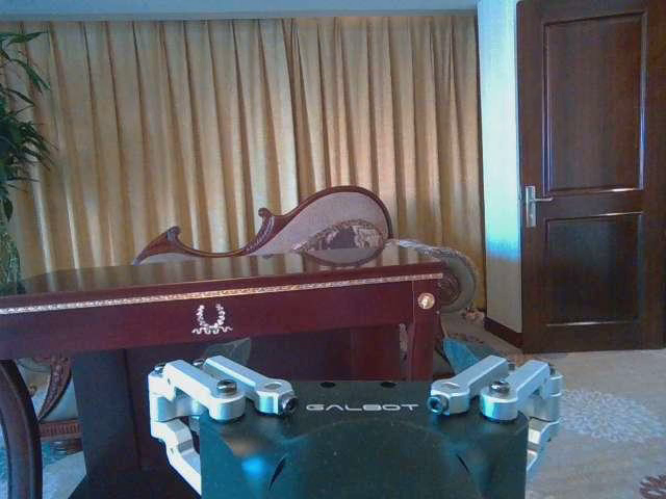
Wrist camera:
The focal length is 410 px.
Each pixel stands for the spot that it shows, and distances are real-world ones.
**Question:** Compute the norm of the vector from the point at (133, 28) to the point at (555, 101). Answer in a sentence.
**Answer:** Measured point to point, the point at (133, 28) and the point at (555, 101) are 2.8 m apart.

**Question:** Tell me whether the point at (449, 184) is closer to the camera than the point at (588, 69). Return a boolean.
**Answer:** False

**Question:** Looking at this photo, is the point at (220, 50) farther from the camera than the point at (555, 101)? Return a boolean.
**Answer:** True

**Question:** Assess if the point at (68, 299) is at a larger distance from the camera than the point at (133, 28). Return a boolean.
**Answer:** False

